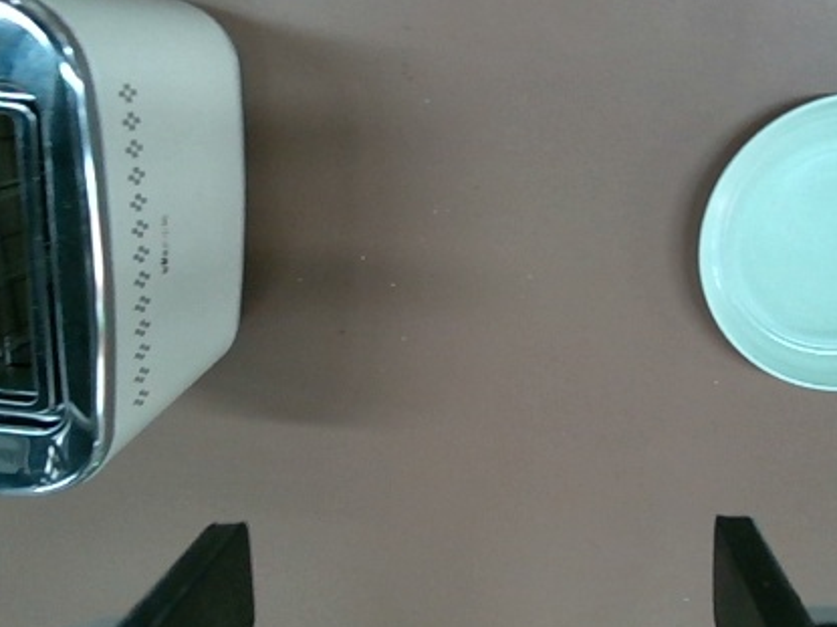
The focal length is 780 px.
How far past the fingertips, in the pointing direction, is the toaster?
17.7 centimetres from the fingertips.
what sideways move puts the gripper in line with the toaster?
Should be 19.1 centimetres left.
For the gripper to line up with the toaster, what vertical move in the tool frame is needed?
Go 10.2 centimetres up.
